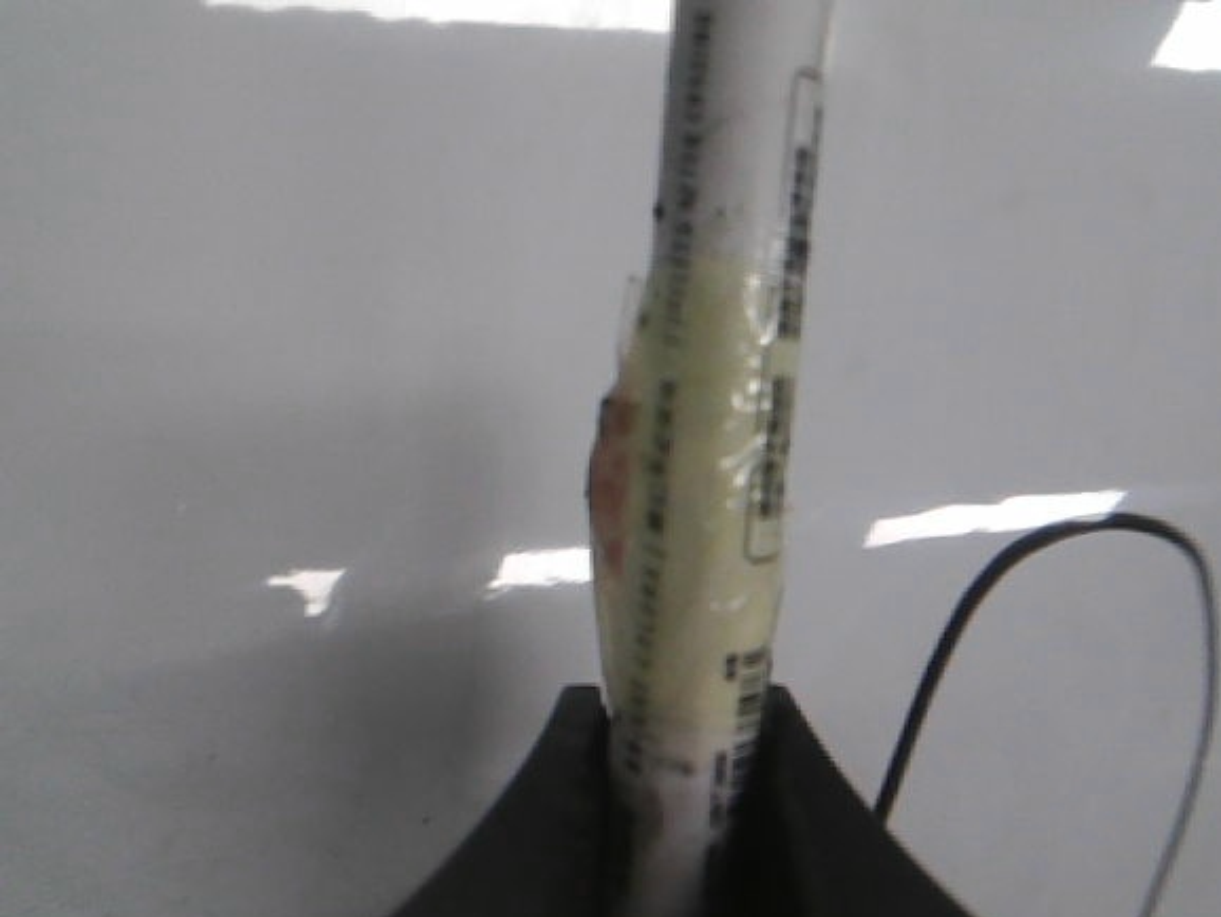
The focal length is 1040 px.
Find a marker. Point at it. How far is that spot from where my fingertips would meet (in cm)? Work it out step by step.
Where the fingertips would meet: pixel (673, 761), depth: about 11.6 cm
Marker: pixel (698, 413), depth: about 8.9 cm
Ahead = object depth - fingertip depth = 8.9 - 11.6 = -2.7 cm
Right of the fingertips: about 0.2 cm
Down from the fingertips: about -3.7 cm
Straight-line distance = sqrt(ahead^2 + right^2 + down^2) = sqrt((-2.7)^2 + 0.2^2 + (-3.7)^2) = 4.6 cm
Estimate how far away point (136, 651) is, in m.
0.148
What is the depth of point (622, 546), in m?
0.097
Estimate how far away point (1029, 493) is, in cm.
21.5
